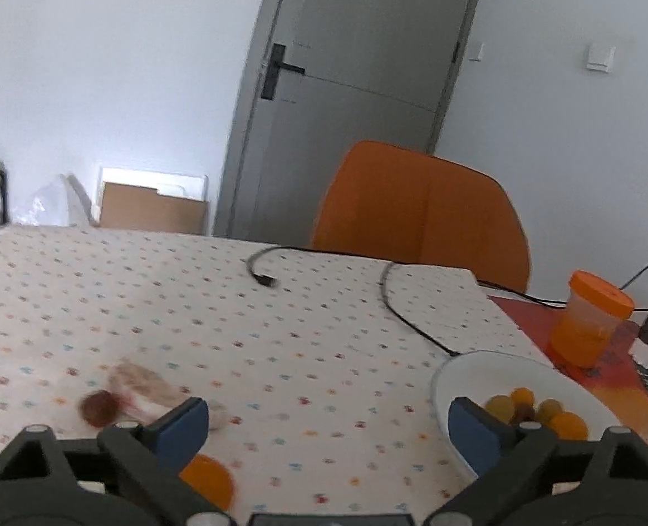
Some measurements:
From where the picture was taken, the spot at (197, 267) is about 45.8 centimeters away.
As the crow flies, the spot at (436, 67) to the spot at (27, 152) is 180.9 centimeters.
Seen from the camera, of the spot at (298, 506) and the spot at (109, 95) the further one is the spot at (109, 95).
